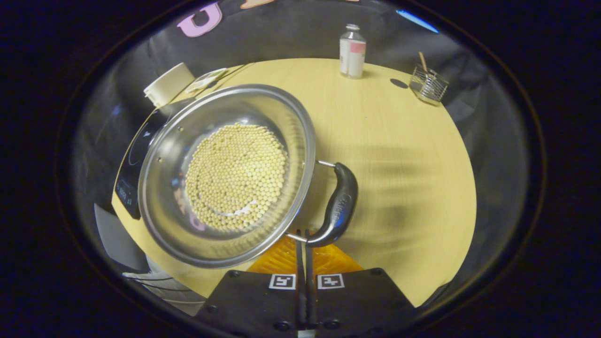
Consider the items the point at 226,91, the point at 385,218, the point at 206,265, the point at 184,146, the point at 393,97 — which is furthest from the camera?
the point at 393,97

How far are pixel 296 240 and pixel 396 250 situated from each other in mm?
142

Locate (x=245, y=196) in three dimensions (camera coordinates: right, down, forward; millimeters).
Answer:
(-77, 37, 193)

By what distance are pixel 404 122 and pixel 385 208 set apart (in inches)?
7.74

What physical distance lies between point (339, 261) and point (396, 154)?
197 millimetres

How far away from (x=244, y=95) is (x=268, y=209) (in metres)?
0.20

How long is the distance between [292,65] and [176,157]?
0.44 metres

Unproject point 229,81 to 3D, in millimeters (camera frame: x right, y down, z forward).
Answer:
(-234, -337, 363)

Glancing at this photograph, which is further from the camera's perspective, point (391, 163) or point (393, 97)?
point (393, 97)

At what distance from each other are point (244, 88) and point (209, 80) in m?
0.38

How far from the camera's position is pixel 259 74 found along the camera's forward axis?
35.5cm

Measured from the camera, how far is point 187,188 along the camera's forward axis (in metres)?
0.20

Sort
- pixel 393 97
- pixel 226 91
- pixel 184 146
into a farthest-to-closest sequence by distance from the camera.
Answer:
pixel 393 97, pixel 184 146, pixel 226 91

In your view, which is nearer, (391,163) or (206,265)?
(206,265)

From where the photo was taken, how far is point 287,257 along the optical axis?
0.09 m

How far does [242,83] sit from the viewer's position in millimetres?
342

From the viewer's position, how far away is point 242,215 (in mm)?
181

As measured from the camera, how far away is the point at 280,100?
0.566 ft

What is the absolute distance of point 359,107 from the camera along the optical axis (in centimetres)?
25.1

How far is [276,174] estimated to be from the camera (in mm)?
200

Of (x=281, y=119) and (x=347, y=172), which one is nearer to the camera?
(x=347, y=172)

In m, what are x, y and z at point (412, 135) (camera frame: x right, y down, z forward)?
(0.204, -0.077, 0.212)

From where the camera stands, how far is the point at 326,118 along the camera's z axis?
9.58 inches
